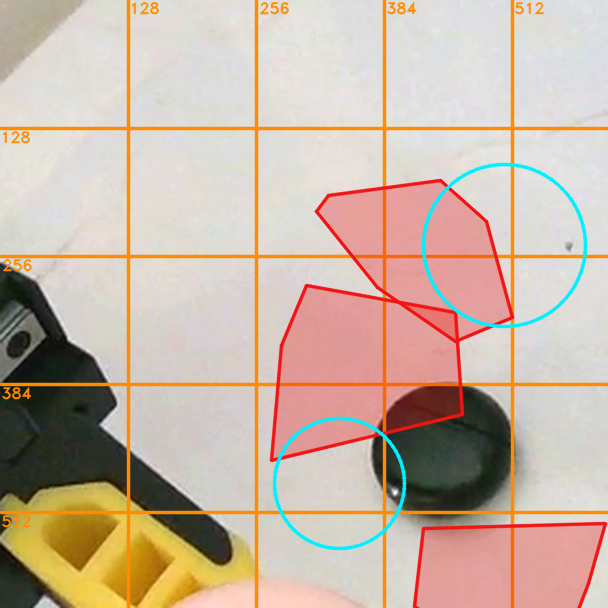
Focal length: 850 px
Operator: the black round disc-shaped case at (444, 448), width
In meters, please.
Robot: 0.049 metres
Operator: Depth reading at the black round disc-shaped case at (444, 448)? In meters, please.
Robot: 0.290 metres
